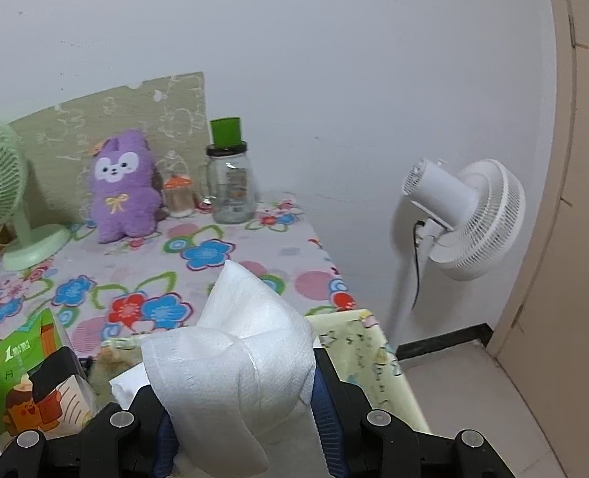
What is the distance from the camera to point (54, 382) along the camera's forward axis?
0.095m

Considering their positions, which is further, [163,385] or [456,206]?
[456,206]

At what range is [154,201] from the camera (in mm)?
558

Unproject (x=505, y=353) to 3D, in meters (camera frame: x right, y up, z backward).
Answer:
(0.910, -0.439, -1.083)

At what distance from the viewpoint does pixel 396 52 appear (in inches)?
24.54

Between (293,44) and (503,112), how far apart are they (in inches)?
24.38

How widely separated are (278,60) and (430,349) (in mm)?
1175

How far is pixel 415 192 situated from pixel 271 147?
315mm

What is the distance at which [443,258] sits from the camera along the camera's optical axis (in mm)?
657

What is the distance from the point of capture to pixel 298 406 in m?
0.097

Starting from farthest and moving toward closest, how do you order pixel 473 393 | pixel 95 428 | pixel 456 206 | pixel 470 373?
pixel 470 373
pixel 473 393
pixel 456 206
pixel 95 428

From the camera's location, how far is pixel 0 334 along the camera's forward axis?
30.3 centimetres

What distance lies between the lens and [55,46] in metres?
0.443

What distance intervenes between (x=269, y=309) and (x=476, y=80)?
88.3 cm

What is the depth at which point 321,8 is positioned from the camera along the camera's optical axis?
0.549 meters

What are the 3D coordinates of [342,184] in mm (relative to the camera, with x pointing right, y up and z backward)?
(114, 129, -750)

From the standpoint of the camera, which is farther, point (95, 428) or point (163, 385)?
point (163, 385)

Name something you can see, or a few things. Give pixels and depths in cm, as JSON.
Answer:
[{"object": "crumpled white paper roll", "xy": [242, 378], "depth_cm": 8.8}, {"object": "green cap", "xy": [226, 132], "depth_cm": 50.9}, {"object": "purple plush toy", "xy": [122, 190], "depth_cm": 51.9}, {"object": "white floor fan", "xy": [461, 216], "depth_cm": 62.4}]
